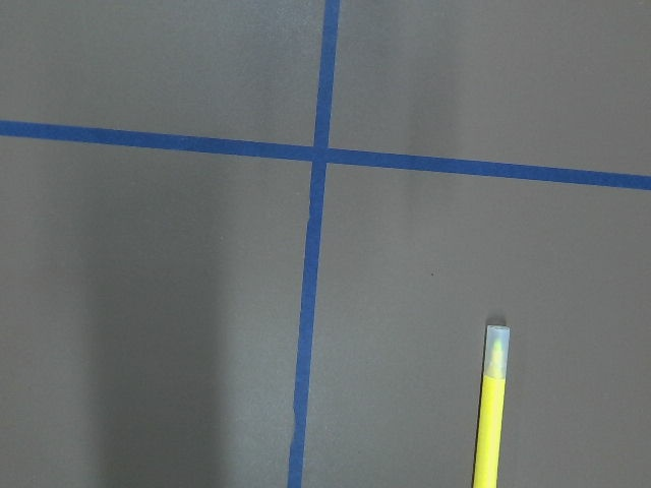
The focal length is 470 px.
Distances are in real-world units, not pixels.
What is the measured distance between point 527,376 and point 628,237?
0.419 ft

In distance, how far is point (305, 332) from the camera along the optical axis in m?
0.334

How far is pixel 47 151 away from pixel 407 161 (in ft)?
0.802

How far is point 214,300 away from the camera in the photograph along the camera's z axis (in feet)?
1.072

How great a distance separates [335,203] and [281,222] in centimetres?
4.0

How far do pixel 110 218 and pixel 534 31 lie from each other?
32.4 cm

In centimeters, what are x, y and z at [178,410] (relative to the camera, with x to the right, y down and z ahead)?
(-10.3, 11.8, 33.0)

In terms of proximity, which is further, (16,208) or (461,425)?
(461,425)

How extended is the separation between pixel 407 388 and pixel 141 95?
10.89 inches

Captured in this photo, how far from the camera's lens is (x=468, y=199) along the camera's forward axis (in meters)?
0.336

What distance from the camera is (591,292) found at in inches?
13.71

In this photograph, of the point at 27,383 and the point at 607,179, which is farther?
the point at 607,179

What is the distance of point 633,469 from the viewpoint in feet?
1.174

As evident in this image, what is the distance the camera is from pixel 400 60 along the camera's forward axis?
32.7 cm

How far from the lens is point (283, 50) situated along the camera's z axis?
1.051ft

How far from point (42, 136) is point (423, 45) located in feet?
0.873

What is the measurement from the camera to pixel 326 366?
33.6 cm

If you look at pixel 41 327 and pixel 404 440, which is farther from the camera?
pixel 404 440

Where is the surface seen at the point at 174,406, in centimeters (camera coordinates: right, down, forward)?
(-10.6, 11.5, 32.9)

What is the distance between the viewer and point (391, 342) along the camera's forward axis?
0.339 m

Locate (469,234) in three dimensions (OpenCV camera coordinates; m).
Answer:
(0.104, -0.006, 0.338)
